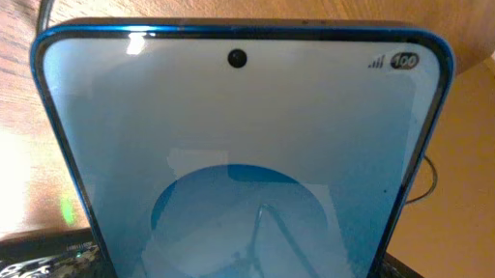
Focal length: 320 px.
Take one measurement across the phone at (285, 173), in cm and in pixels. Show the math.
Physical size ≈ 7.6 cm
Edge pixels: (69, 171), (413, 175)
Apparent size = √((413 − 69)² + (175 − 171)²) = 344 px
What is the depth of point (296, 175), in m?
0.07
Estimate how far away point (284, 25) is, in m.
0.05
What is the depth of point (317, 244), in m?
0.08
